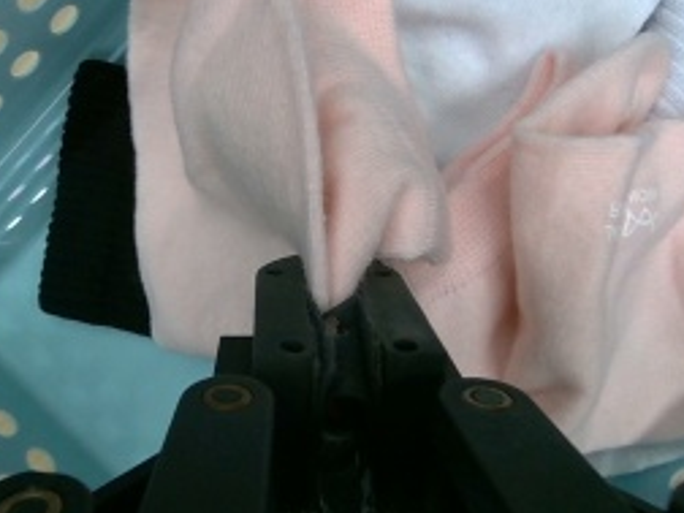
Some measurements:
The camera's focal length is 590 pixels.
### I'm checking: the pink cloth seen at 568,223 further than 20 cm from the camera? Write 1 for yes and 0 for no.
0

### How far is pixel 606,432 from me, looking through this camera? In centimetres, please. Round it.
About 15 cm.

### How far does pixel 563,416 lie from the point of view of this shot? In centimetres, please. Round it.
About 12 cm.

